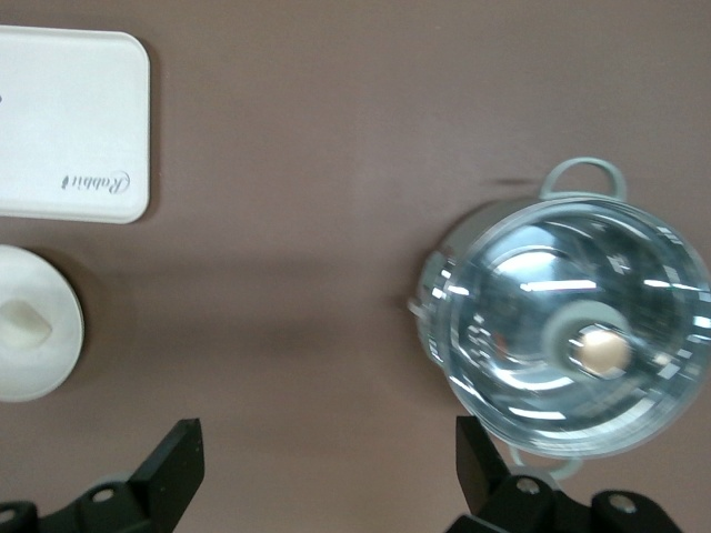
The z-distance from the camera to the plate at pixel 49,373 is 550 millimeters.
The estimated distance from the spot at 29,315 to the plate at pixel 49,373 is 79 millimeters.
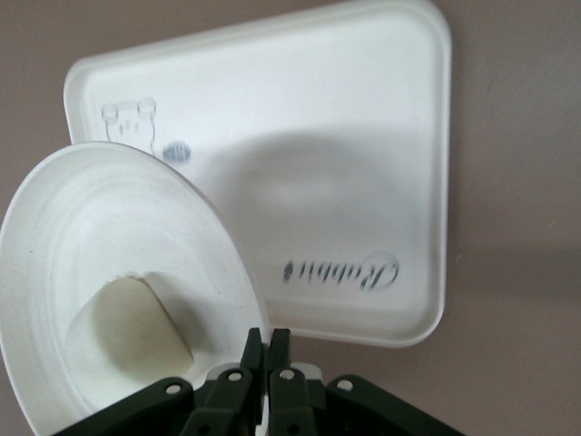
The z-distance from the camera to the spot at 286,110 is 245 millimeters.
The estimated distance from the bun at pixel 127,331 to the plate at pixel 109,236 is 62 millimeters.
